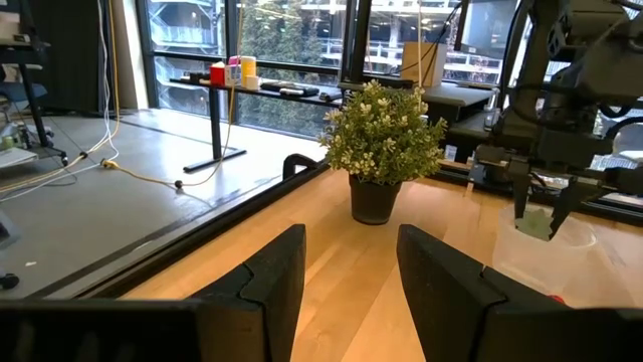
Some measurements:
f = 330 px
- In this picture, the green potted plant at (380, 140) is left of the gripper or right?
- The answer is right.
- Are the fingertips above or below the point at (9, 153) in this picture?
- The fingertips appear below the point at (9, 153) in the picture.
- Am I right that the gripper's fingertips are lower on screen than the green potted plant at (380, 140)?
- Yes.
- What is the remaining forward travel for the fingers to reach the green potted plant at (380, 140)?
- Close to 0.343 m.
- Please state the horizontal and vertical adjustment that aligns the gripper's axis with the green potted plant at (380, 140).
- Shift 0.065 m to the right and 0.040 m down.
